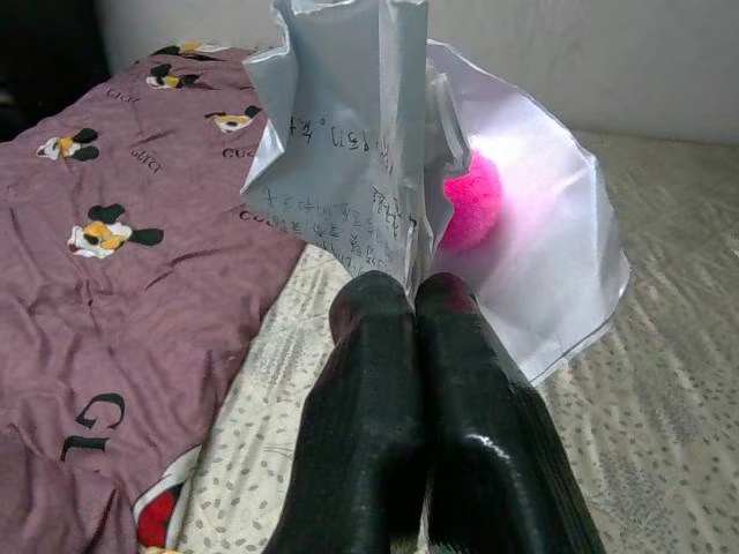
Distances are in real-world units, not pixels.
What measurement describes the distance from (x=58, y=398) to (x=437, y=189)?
0.474m

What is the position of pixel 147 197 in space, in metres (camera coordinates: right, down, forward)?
(-0.360, -0.123, 0.764)

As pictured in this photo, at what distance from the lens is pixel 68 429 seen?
1.386 ft

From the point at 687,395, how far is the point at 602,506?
21.1 centimetres

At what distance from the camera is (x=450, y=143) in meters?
0.109

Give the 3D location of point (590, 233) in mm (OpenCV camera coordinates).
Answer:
(51, -9, 108)

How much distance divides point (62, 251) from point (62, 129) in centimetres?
43.5

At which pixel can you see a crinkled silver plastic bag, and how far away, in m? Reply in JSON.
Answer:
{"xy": [348, 139], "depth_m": 0.124}

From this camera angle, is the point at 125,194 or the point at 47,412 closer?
the point at 47,412

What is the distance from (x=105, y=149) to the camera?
884 mm

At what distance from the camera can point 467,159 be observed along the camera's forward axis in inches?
4.37

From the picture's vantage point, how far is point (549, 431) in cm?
6.7

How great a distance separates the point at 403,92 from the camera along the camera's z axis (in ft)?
0.317

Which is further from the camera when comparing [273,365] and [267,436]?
[273,365]

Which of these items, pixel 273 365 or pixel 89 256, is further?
pixel 89 256

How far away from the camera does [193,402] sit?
453 millimetres

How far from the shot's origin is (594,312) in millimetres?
108

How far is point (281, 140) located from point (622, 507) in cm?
47.3
